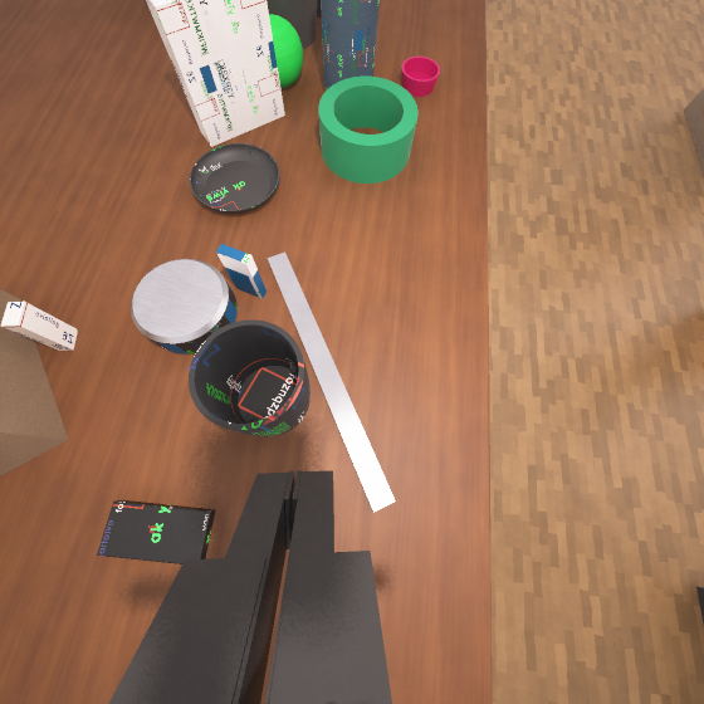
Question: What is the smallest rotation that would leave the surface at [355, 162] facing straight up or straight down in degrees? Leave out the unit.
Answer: 90

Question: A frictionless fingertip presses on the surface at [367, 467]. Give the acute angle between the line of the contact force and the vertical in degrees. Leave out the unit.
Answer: 0

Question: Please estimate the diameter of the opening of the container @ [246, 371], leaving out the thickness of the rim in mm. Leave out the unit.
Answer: 67

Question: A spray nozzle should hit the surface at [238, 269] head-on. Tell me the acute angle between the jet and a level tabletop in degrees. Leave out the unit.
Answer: 0

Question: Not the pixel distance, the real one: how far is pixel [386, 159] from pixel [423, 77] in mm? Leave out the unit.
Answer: 188

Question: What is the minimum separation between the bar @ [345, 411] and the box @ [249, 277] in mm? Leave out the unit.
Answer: 13

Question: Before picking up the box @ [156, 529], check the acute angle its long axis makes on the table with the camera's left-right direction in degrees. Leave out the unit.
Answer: 5

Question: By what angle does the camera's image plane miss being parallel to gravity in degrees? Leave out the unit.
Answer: 70

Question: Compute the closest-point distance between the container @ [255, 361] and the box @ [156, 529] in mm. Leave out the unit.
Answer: 64

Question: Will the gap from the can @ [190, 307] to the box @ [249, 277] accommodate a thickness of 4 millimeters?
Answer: Yes.

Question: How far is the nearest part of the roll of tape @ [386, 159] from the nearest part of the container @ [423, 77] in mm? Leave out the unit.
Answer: 60

